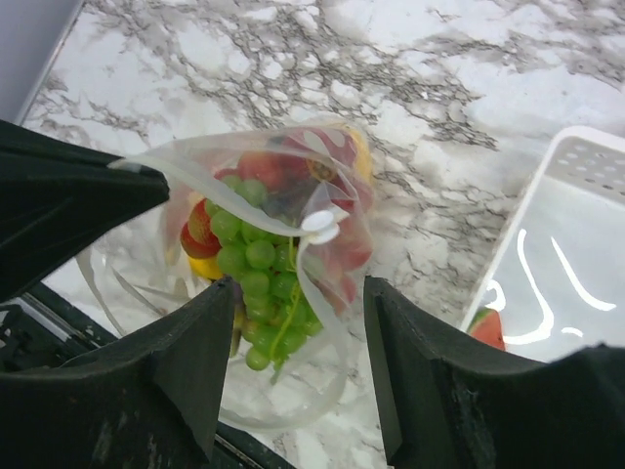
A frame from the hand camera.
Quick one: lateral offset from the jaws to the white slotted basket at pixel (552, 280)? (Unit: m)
right by 0.225 m
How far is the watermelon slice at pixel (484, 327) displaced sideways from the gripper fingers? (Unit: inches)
right by 6.1 in
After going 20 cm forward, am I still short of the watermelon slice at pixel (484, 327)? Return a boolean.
false
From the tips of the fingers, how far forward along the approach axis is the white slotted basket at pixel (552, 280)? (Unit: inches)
~4.4 in
